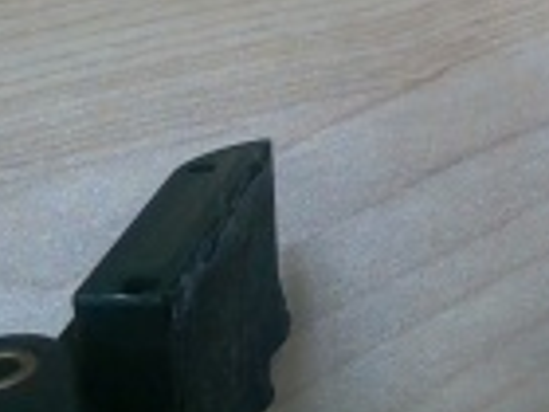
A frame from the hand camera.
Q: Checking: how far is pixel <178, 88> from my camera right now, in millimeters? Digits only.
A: 123
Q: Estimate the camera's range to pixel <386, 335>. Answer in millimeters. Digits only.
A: 104
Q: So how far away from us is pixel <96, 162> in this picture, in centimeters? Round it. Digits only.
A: 12
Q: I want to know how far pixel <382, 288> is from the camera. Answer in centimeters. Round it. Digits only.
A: 11
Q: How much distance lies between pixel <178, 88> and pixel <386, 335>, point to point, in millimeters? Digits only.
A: 46
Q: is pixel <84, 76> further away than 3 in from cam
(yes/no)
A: yes
